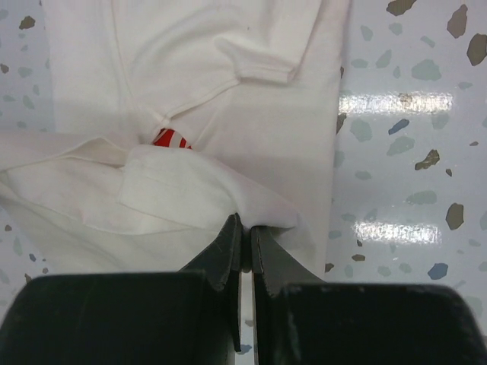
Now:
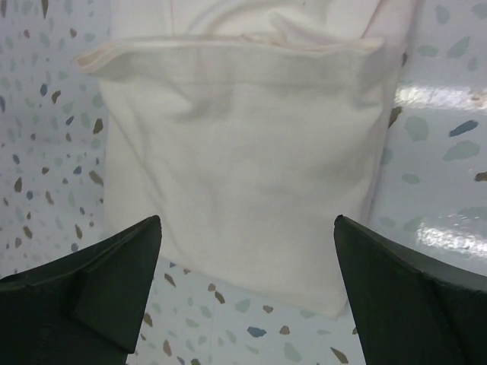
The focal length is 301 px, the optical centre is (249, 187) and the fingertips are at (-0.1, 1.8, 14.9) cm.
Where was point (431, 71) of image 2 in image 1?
[365, 80]
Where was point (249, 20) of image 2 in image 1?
[197, 45]
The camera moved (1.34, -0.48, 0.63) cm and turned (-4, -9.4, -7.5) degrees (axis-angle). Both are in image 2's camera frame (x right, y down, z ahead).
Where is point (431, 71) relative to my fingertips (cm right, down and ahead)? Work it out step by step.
Match in image 1: (365, 80)
Lens distortion: small, but the parallax is too slight for a reliable depth
Depth by eye ~ 19.3 cm
Right of the camera ~ 11.9 cm
Down from the camera ~ -7.6 cm
From the fingertips = (right, down, depth) - fingertips = (11.9, -7.6, 19.3) - (-0.1, 1.8, 14.9) = (12.0, -9.4, 4.4) cm
Would closing now pinch that exact spot? no
